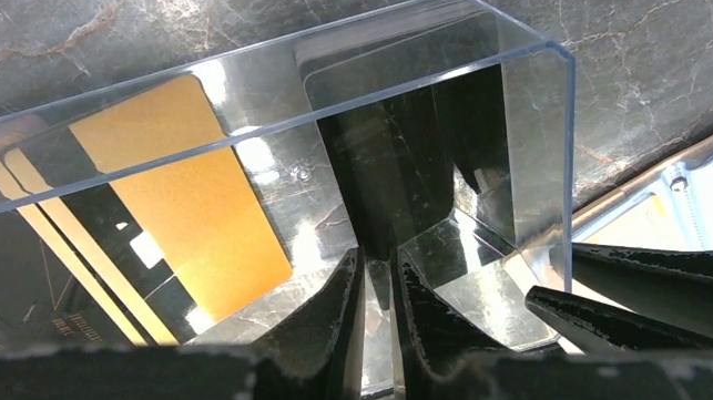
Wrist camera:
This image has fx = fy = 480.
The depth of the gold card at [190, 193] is 153 millimetres.
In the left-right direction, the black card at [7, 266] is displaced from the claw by 111 millimetres left.
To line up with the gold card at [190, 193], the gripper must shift left.
